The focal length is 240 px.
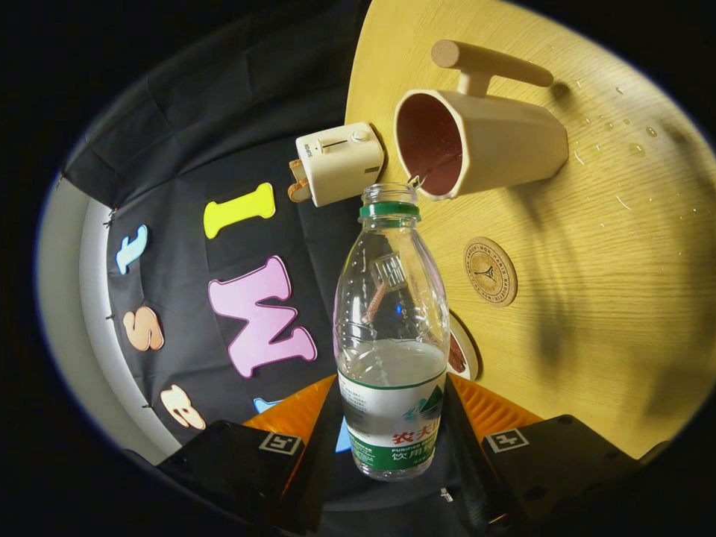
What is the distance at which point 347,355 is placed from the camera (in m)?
0.106

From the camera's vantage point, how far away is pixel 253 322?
0.662 meters

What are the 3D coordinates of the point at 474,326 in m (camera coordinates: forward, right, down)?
(0.326, 0.173, 0.100)

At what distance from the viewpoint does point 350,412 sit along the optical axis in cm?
10.6

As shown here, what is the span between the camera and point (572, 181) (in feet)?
0.367

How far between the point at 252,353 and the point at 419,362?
691 millimetres

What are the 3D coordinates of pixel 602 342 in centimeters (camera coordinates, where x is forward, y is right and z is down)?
(11.3, 19.4, 6.8)

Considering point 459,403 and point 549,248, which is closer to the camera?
point 459,403

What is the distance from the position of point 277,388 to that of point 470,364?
56.6cm

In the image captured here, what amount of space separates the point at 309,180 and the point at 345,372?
414mm

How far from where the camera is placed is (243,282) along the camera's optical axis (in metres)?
0.688

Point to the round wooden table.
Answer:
[620,299]

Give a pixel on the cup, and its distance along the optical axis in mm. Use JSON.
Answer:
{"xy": [479, 138], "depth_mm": 85}

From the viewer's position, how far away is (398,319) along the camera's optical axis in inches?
3.93

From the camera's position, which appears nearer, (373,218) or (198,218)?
(373,218)

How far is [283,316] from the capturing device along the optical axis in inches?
26.19

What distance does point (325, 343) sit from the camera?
65.0cm

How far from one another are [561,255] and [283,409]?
22.9 centimetres

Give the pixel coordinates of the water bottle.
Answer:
(391,335)

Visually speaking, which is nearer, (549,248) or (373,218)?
(373,218)
